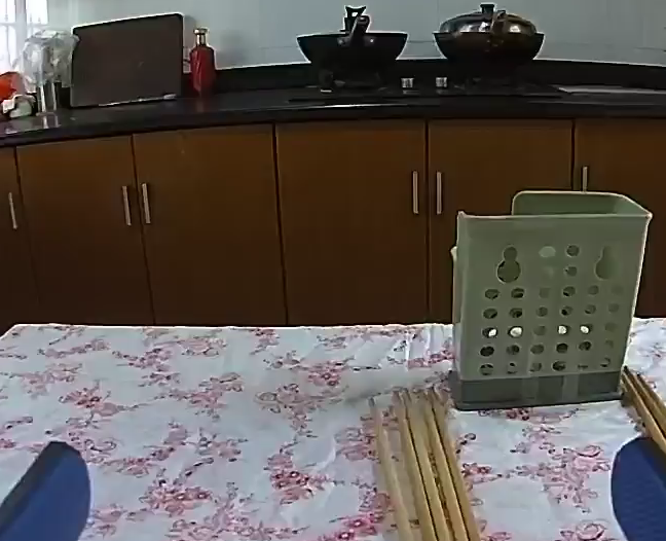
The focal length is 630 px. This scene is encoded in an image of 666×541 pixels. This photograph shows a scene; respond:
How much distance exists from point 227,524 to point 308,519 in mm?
44

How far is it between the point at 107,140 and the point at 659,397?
1459 mm

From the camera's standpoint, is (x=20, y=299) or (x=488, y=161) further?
(x=20, y=299)

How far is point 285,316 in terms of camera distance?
5.442 ft

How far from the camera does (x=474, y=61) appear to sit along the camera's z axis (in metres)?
1.630

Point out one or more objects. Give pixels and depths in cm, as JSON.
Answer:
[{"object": "stove", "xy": [423, 84], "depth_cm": 164.8}, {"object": "pale green perforated utensil holder", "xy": [548, 297], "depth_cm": 39.5}]

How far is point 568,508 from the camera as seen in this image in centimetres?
31.3

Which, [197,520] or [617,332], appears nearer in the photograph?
[197,520]

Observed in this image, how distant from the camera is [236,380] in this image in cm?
47.8

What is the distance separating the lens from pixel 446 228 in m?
1.550

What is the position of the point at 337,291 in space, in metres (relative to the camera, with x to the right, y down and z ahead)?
(0.012, 0.054, 1.624)

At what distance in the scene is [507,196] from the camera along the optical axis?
1513 millimetres

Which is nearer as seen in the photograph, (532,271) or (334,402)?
(532,271)

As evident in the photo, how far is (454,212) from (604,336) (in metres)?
1.151

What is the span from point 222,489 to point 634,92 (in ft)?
6.154

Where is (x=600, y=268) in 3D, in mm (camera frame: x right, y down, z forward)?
(175, -1, 388)

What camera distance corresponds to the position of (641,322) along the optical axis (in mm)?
540

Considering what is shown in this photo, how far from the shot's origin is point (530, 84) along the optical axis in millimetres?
1766
